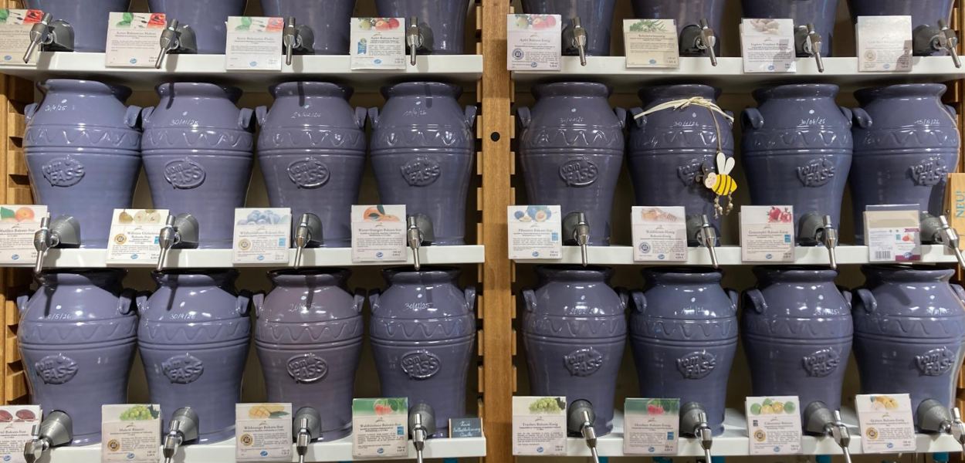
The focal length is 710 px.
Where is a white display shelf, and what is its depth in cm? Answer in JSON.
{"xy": [736, 257], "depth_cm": 142.5}
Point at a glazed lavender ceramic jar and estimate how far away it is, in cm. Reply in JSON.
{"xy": [78, 344], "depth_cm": 136.8}
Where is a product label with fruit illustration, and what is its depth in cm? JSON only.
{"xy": [774, 424], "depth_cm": 140.3}
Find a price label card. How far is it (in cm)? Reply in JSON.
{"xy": [135, 236], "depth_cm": 135.1}
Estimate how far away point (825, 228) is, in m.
1.40
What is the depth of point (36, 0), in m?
1.40
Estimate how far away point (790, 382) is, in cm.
143.4
